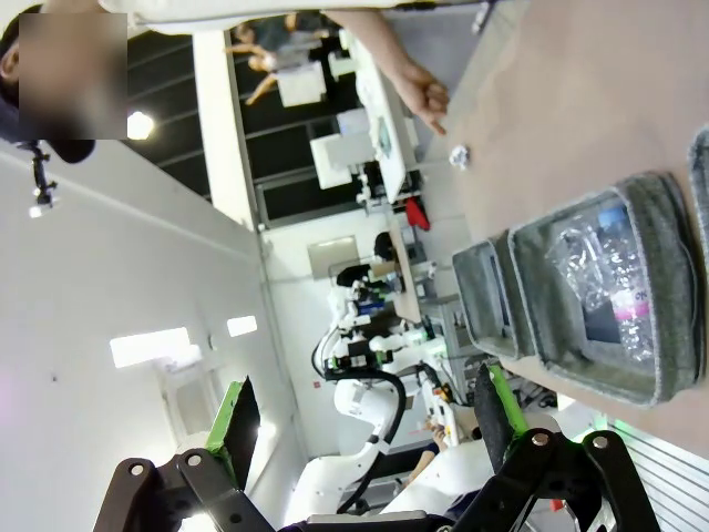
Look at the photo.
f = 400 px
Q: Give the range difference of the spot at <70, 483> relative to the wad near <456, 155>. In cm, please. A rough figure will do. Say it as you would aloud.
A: Forty-four centimetres
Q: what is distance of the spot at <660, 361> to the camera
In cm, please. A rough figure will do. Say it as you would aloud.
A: Twenty-eight centimetres
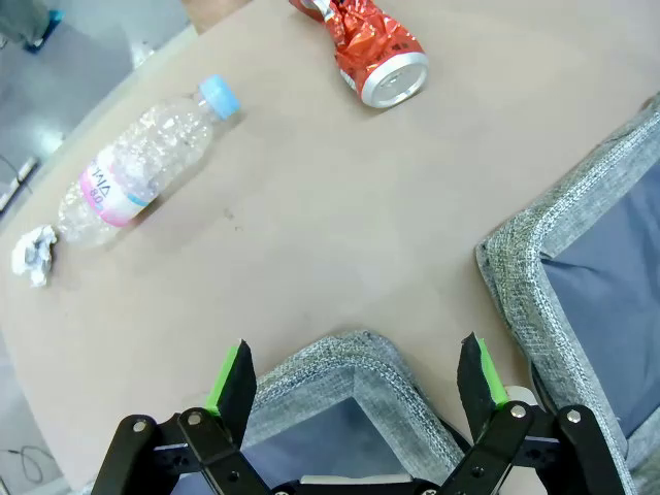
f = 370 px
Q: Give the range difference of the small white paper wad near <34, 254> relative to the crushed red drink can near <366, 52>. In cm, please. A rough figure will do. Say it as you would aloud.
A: Six centimetres
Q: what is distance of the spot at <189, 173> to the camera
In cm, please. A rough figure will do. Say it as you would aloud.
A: Twenty-seven centimetres
